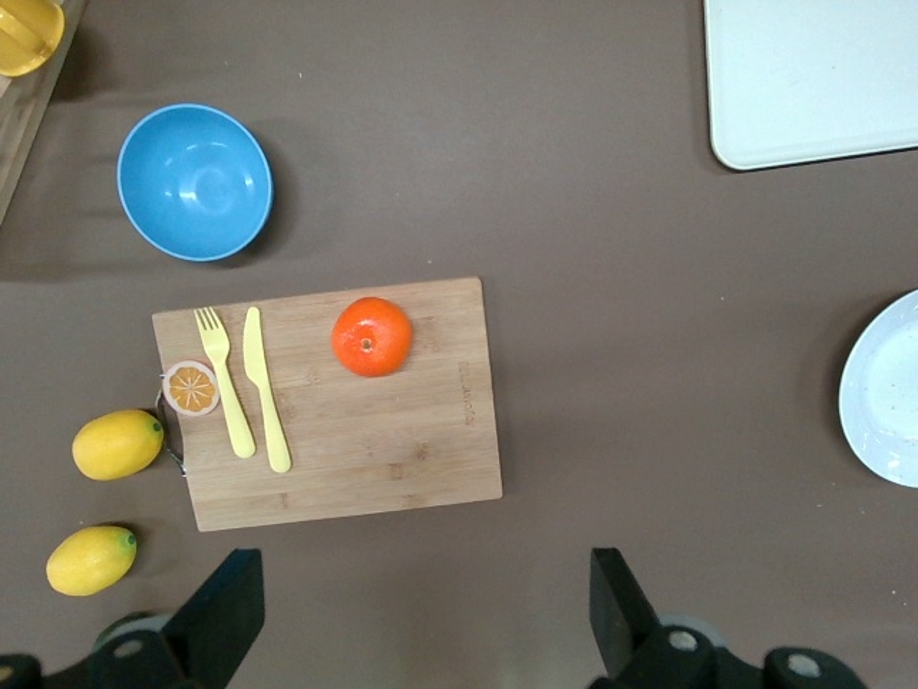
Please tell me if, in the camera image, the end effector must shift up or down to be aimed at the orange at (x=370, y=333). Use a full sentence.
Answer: In my own camera frame, to point at the orange at (x=370, y=333) I have to go up.
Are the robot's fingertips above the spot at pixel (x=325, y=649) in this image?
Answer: Yes.
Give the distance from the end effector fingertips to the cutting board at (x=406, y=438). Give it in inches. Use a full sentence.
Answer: The gap between the jaw tips and the cutting board at (x=406, y=438) is about 16.6 in.
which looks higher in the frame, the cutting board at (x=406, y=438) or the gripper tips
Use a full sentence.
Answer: The cutting board at (x=406, y=438) is higher in the frame.
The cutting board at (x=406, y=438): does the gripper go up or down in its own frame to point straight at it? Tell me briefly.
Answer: Shift down.
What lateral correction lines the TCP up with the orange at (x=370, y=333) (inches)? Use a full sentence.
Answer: Lining my fingers up with the orange at (x=370, y=333) takes a sideways move of 2.9 in left.
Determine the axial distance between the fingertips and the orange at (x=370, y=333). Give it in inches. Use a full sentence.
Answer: The orange at (x=370, y=333) lies ahead of the gripper tips, along the gripper axis, by 13.6 in.
